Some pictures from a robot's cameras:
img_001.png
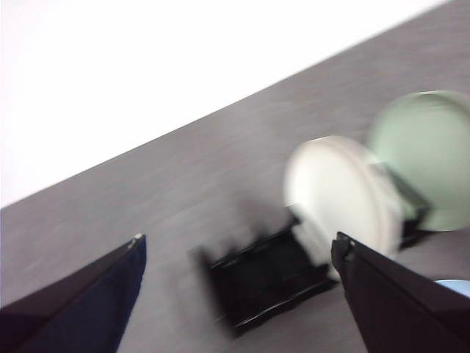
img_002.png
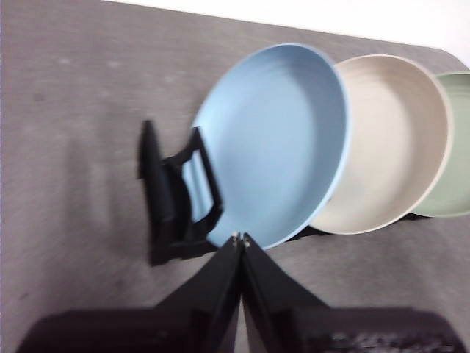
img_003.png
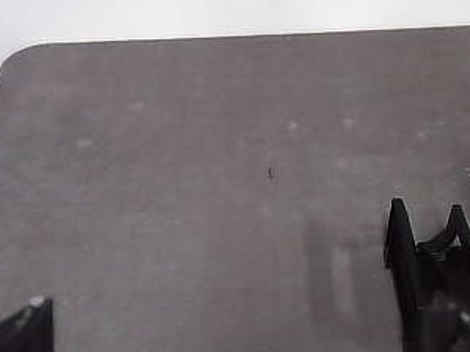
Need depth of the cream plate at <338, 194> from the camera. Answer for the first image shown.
48.5cm
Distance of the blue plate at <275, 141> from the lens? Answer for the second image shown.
33.0cm
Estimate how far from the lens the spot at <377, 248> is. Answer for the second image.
41.4cm
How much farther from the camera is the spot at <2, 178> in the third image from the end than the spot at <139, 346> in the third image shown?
14.5cm
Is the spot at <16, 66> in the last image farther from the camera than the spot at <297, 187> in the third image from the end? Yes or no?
yes
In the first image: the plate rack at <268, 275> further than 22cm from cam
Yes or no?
yes
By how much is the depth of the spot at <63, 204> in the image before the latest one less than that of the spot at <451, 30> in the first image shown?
50.4cm
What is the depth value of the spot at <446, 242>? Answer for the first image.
50.1cm
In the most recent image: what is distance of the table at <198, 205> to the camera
71.9cm
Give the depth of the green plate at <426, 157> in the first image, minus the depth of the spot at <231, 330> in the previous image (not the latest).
39.7cm
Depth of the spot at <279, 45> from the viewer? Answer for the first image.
78.8cm
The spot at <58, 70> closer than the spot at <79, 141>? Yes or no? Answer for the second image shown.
no
